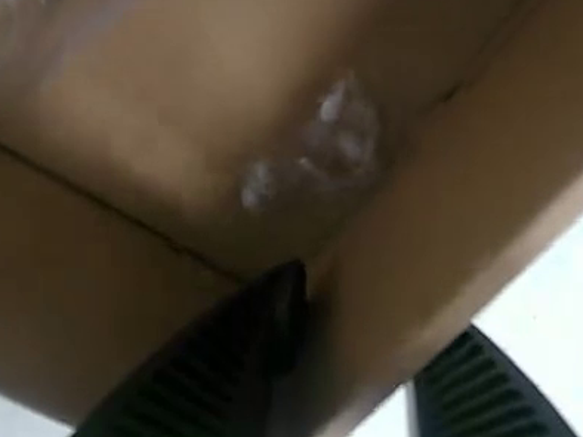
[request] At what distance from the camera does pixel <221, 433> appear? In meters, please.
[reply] Approximately 0.095 meters.
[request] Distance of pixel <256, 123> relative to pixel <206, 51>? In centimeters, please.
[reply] About 1.7 centimeters, straight-line.
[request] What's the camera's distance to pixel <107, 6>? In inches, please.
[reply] Roughly 4.9 inches from the viewpoint.
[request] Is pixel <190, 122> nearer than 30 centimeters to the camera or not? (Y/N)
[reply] Y
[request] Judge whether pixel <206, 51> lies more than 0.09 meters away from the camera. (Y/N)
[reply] Y
